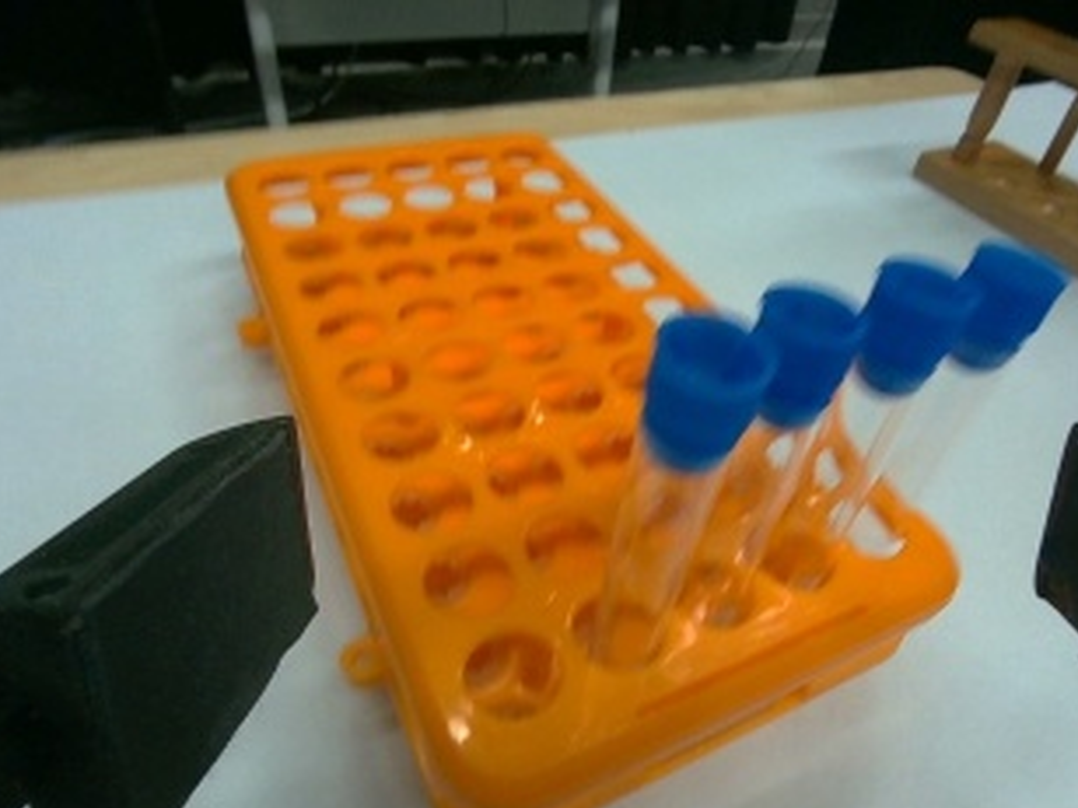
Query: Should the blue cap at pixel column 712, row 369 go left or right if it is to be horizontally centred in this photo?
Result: left
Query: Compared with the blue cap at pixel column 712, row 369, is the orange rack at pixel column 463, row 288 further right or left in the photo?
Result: left
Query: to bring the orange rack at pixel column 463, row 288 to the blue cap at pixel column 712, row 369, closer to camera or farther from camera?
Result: closer
